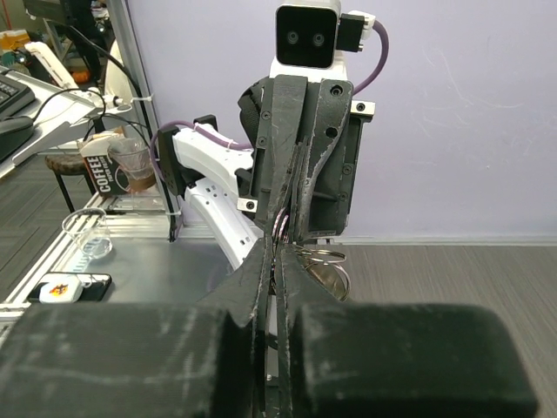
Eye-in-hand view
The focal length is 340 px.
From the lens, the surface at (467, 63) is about 620mm away.
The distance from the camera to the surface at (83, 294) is 665mm.
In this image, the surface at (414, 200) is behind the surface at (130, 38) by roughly 217mm.
